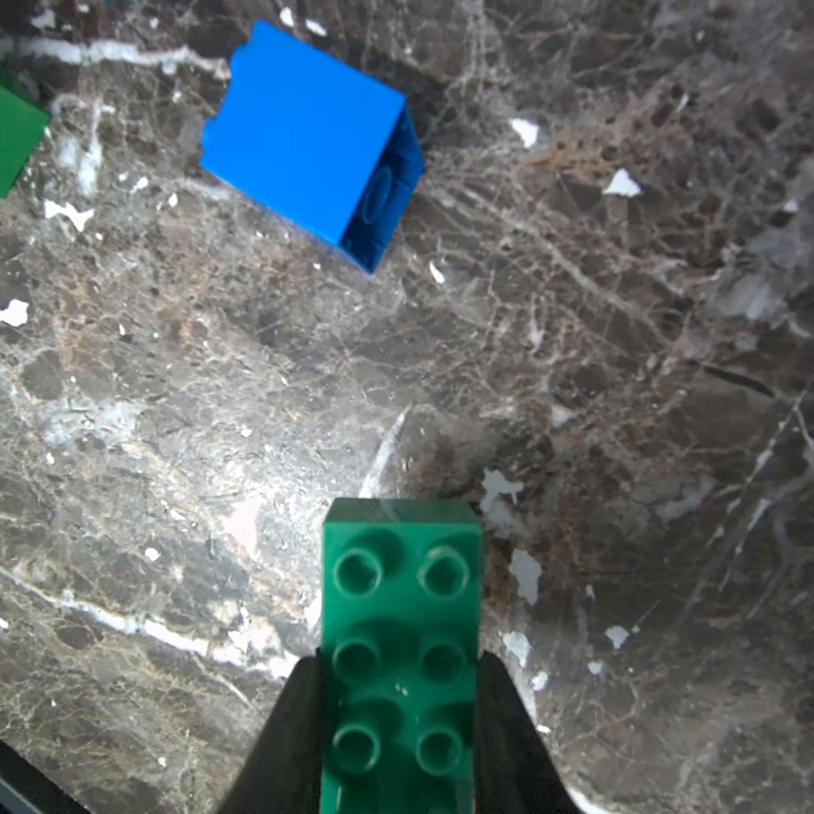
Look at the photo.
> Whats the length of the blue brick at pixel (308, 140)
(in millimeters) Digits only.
49
